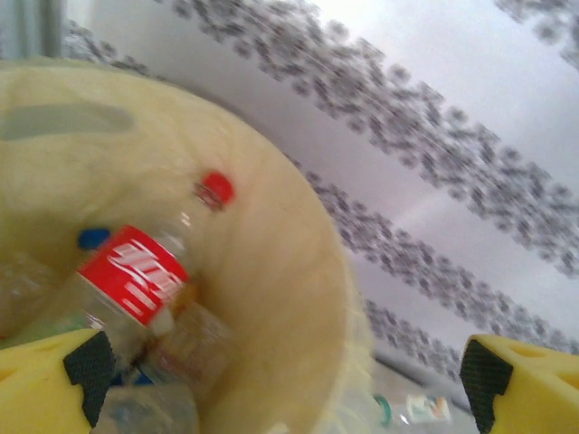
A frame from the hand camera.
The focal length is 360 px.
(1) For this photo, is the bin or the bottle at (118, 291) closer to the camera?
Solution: The bottle
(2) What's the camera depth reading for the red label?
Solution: 9.3 inches
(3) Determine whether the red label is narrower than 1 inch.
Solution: No
